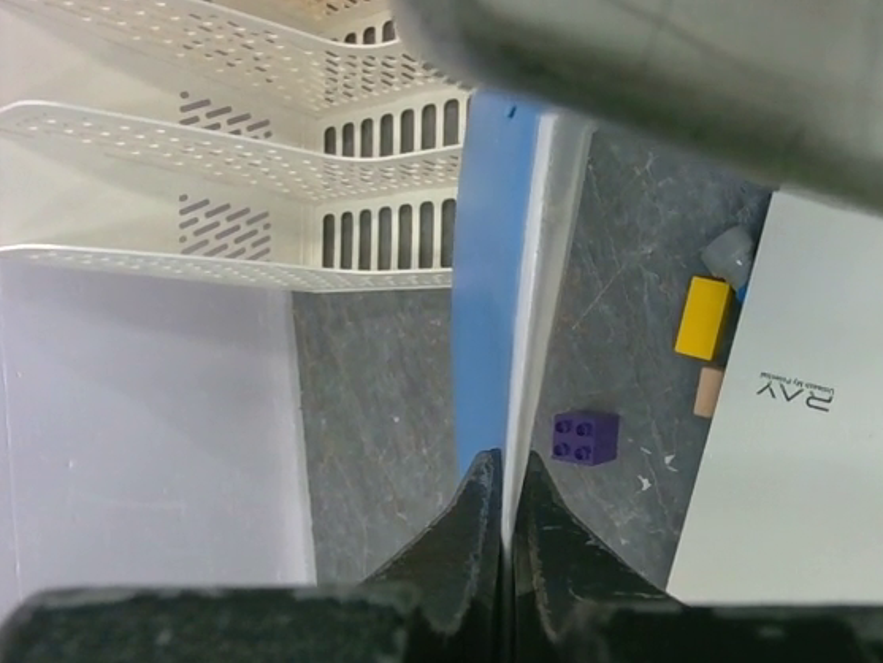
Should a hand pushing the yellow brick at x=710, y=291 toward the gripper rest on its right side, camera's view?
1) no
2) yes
2
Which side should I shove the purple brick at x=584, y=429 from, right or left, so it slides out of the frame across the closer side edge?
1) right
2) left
2
